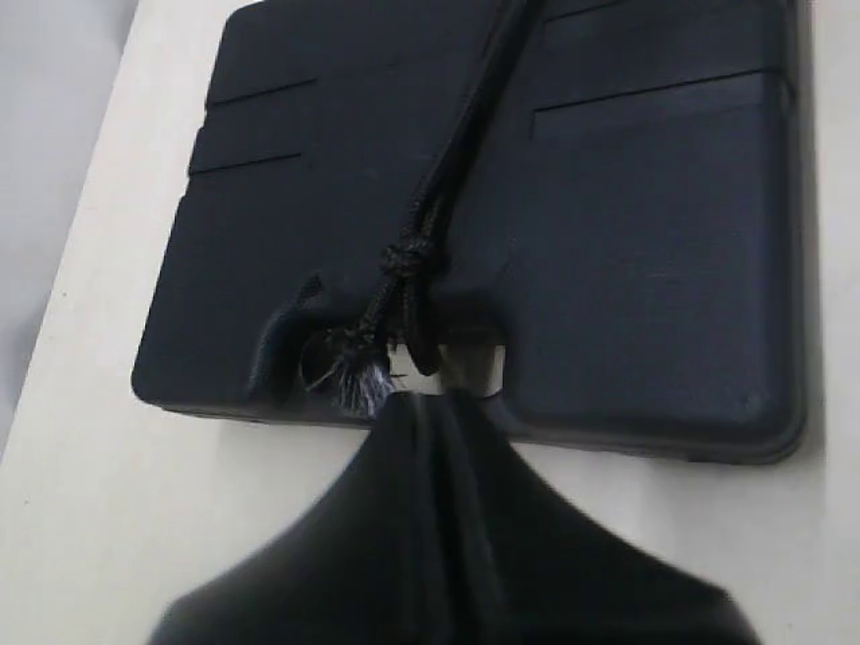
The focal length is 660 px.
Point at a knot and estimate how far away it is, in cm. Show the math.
Position in the image: (407, 258)
Opposite edges: (383, 271), (433, 246)
Size in pixels = sqrt((433 - 383)^2 + (271 - 246)^2) = 56 px
True size: about 1.9 cm
Distance from the camera = focal length * true size / size in pixels = 660 * 1.9 / 56 = 22.4 cm
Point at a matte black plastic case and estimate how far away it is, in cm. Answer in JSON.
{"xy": [625, 241], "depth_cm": 20.4}
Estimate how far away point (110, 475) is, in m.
0.39
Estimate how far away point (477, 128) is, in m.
0.24
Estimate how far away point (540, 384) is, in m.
0.20
